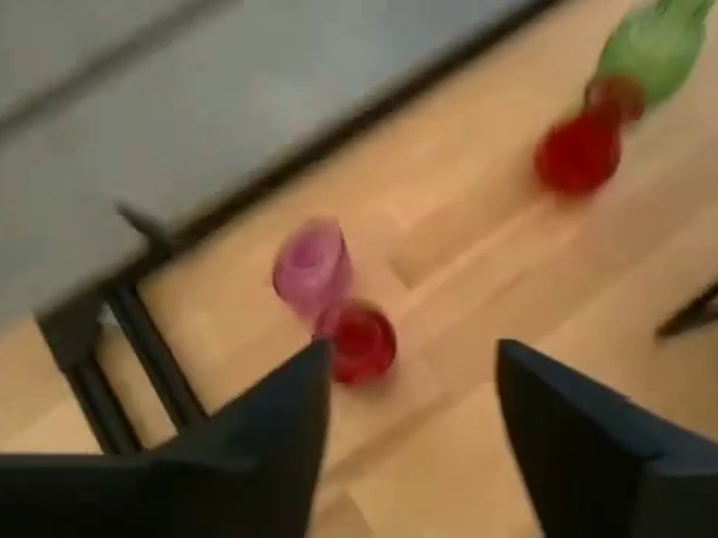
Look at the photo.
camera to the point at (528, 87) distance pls Along the camera's viewing axis, the point at (528, 87) is 18.2 inches out.
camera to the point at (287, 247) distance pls Along the camera's viewing axis, the point at (287, 247) is 13.7 inches out.
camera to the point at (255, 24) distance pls Along the camera's viewing axis, the point at (255, 24) is 64.0 inches out.
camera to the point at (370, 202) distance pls Along the camera's viewing axis, the point at (370, 202) is 17.2 inches out.
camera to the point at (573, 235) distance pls Along the camera's viewing axis, the point at (573, 235) is 16.2 inches out.
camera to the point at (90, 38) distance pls Along the camera's viewing axis, the point at (90, 38) is 65.8 inches out.
